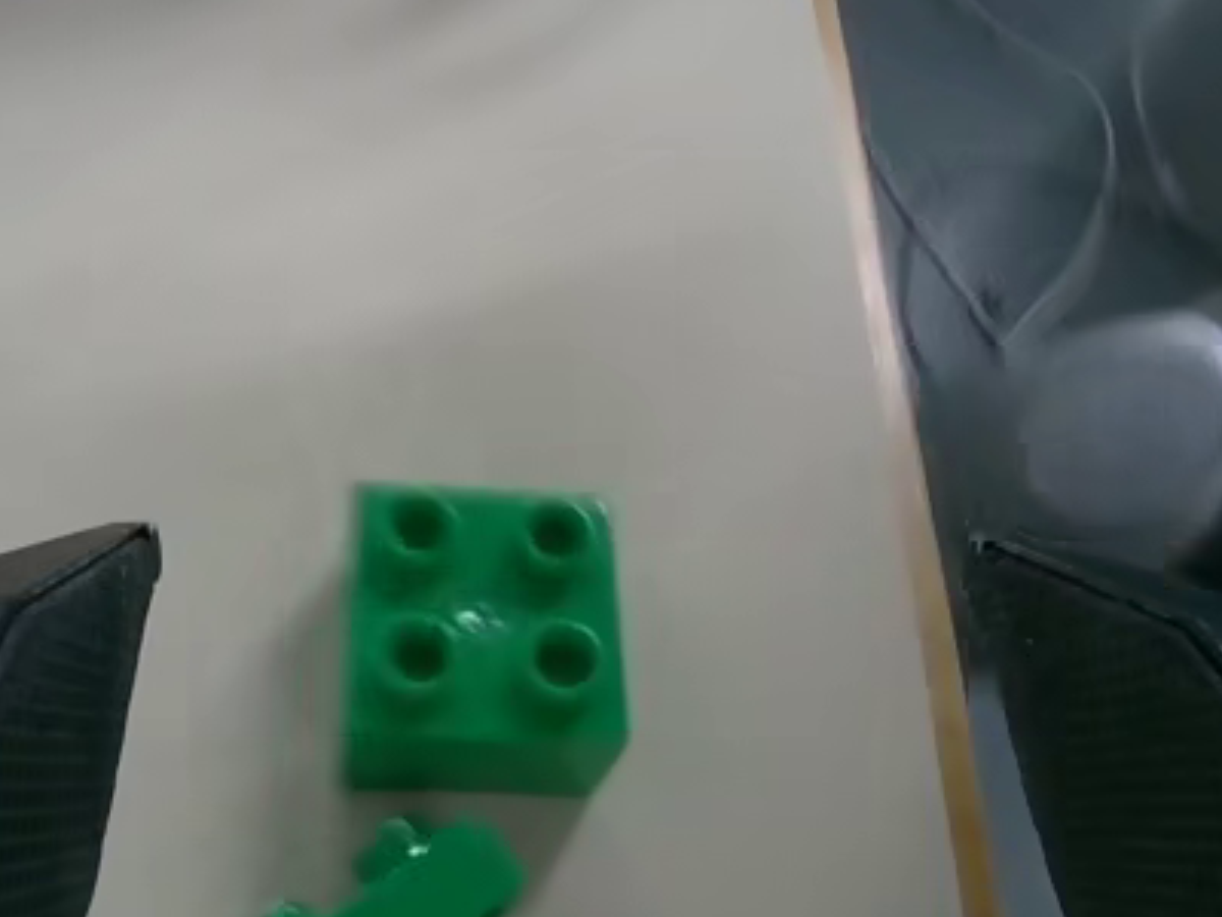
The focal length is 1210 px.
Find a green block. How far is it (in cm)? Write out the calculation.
Pixel: (484, 683)
Opposite edges: (482, 791), (493, 492)
Size in the image = sqrt((493 - 482)**2 + (791 - 492)**2) = 299 px
Actual size ~ 3.5 cm
Depth = focal length * actual size / size in the image = 1210 * 3.5 / 299 = 14.2 cm
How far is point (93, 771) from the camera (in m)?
0.09
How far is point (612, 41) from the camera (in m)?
0.21
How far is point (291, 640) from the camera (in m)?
0.15
